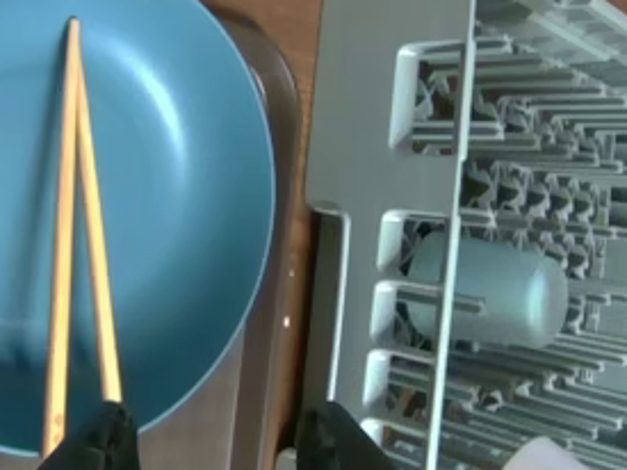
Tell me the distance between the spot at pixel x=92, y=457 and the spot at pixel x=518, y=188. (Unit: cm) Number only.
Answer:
59.9
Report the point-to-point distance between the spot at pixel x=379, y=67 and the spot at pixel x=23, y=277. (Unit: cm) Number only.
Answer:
23.4
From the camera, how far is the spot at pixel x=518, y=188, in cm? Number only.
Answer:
64.0
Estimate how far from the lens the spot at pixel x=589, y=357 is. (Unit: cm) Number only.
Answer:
78.6
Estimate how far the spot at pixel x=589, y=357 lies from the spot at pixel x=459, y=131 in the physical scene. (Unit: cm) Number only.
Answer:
46.0
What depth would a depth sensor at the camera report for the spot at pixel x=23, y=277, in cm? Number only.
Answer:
31.6
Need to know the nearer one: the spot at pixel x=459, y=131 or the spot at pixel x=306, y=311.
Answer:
spot at pixel x=459, y=131
